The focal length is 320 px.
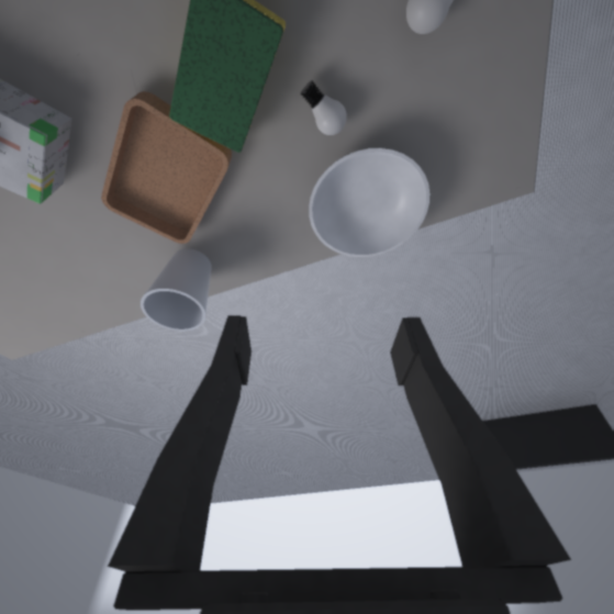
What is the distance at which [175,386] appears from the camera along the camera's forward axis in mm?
2287

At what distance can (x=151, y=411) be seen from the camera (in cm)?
258.2

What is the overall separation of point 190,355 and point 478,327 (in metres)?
1.70

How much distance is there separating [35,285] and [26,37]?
292 mm

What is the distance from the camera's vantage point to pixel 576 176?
117.1 cm

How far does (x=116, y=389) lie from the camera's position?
232.5 cm

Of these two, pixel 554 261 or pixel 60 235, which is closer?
pixel 60 235

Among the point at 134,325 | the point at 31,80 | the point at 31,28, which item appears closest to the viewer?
the point at 31,28

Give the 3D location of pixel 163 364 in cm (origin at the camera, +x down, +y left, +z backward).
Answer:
(37.1, 93.0, -208.2)

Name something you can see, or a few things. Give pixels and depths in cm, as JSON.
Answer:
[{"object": "box", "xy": [31, 144], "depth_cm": 25.5}, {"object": "cup", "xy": [185, 280], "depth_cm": 33.6}, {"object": "bowl", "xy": [369, 202], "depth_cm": 33.2}, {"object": "tray", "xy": [162, 170], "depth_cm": 30.9}, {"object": "sponge", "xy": [224, 67], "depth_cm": 22.3}, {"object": "bulb", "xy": [324, 110], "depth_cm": 25.5}]

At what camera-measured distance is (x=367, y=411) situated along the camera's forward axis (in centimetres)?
256.4

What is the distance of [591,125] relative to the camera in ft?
3.44

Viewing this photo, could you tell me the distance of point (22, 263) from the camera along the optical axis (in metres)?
0.40

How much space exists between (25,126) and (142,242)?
144 millimetres

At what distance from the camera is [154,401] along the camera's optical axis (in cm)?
245.8

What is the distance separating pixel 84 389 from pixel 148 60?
267.4 cm

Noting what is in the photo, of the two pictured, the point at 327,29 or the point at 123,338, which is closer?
the point at 327,29

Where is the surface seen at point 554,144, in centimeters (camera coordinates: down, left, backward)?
(-54.7, -83.3, -109.2)
